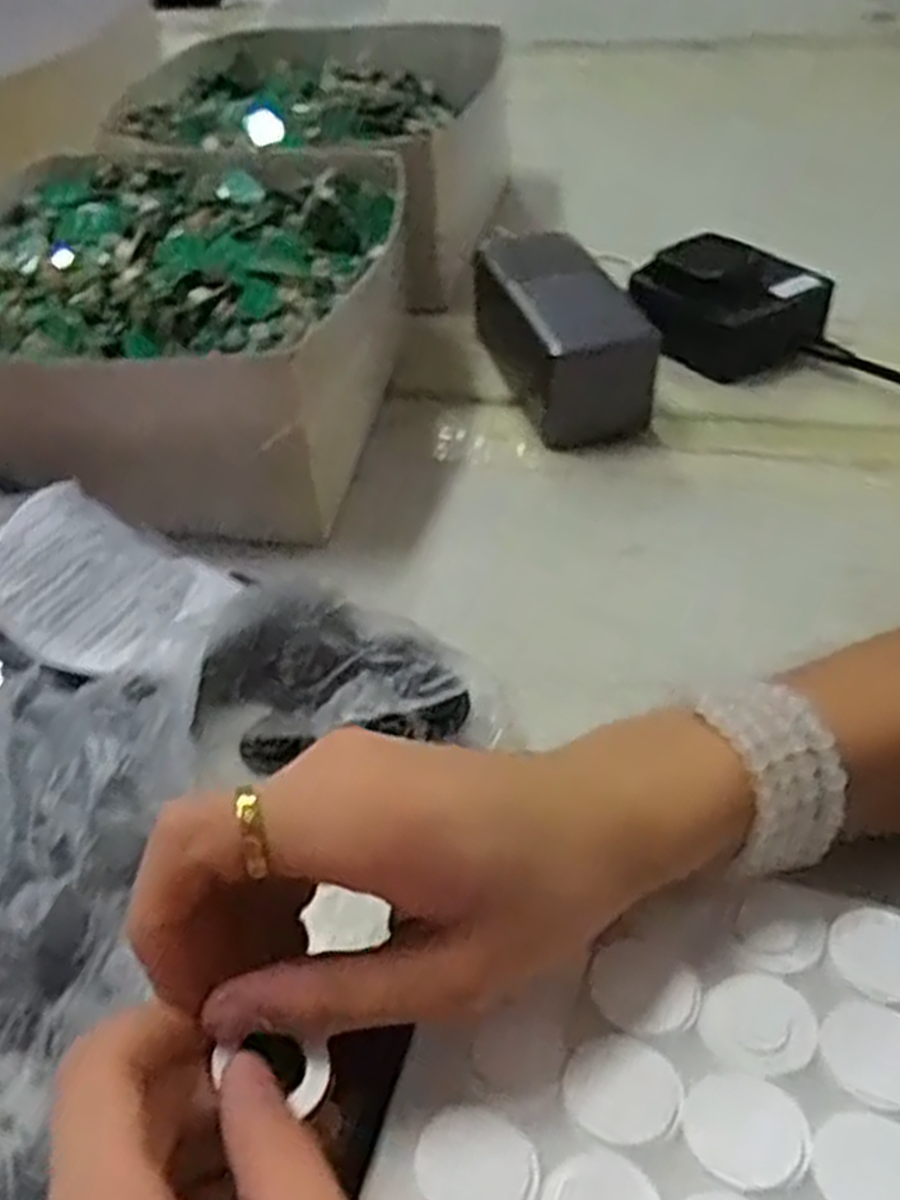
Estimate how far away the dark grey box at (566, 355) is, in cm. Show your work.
Edges: (498, 231), (629, 438)
True size ≈ 12.1 cm
Apparent size = √((629 - 498)² + (438 - 231)²) = 245 px
Focal length ≈ 1050 px
Depth = focal length · true size / apparent size = 1050 · 12.1 / 245 = 51.9 cm
